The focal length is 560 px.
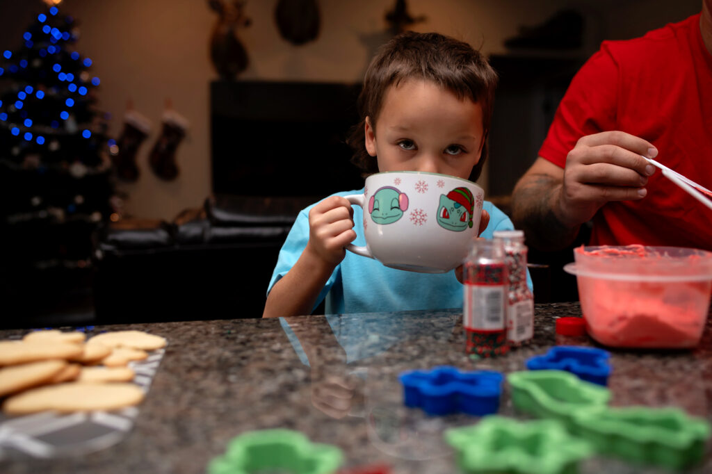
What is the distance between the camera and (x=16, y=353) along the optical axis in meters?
0.56

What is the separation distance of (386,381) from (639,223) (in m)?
0.87

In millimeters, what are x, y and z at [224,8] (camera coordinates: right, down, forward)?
(-1261, -2186, 5348)

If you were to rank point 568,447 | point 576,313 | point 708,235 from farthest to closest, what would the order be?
point 708,235
point 576,313
point 568,447

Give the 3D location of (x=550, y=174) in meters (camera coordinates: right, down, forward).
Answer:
(0.44, -0.14, 1.25)

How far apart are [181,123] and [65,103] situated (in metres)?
1.16

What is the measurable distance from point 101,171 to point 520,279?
15.4ft

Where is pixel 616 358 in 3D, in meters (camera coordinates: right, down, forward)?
(0.29, 0.13, 0.61)

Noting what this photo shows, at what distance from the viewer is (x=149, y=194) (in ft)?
18.2

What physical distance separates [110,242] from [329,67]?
4.18m

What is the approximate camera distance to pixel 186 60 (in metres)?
5.52

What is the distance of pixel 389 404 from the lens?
487mm

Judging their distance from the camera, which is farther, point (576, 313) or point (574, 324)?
point (576, 313)

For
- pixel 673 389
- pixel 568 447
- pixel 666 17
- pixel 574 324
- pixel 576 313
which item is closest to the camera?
pixel 568 447

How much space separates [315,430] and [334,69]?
18.5 ft

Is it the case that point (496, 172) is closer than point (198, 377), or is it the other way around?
point (198, 377)

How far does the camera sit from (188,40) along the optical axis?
5.52 m

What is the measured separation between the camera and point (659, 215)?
1132 millimetres

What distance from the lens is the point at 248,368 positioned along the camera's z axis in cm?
58

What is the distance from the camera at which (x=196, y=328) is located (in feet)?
2.50

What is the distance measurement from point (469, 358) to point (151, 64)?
5605 mm

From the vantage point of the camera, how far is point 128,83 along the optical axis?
5.44 metres
